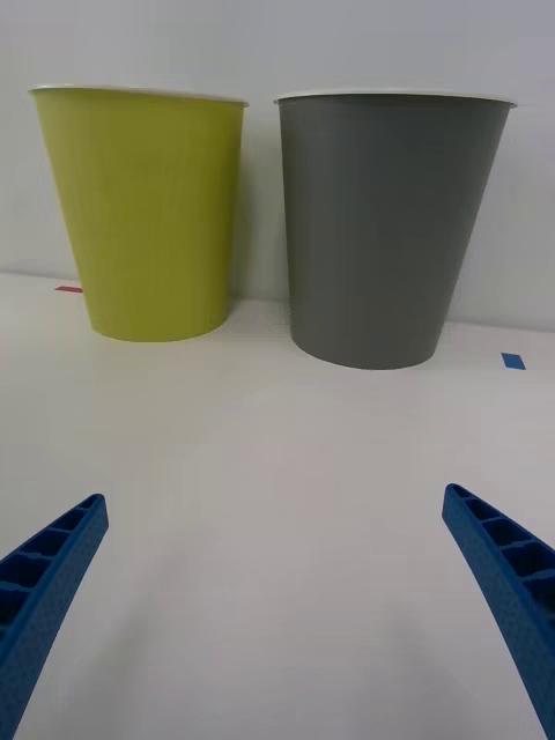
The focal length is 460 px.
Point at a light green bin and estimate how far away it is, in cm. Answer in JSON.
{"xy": [149, 214], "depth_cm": 41.0}
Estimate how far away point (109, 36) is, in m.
0.50
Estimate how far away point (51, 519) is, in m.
0.25
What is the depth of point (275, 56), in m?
0.48
